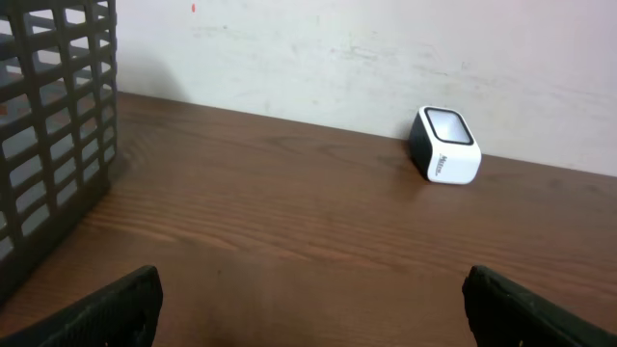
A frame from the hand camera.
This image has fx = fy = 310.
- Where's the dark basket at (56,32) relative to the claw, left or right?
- Left
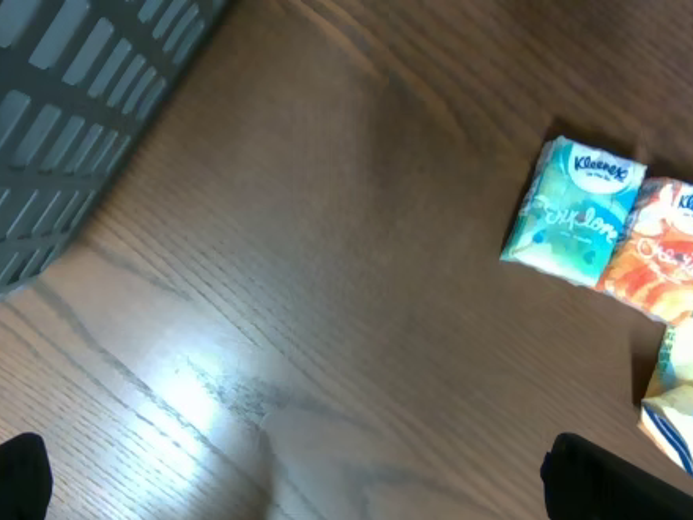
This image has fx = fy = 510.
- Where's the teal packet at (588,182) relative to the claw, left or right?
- Right
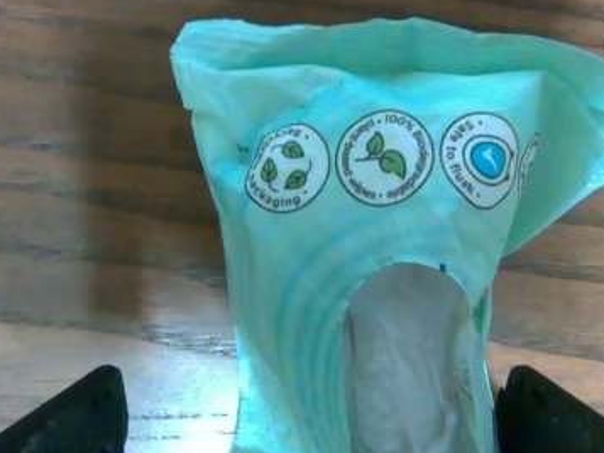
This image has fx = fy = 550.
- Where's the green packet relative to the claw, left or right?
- Right
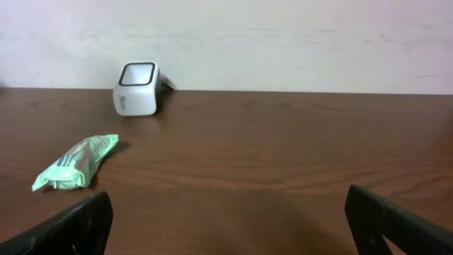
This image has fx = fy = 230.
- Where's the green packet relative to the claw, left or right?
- Left
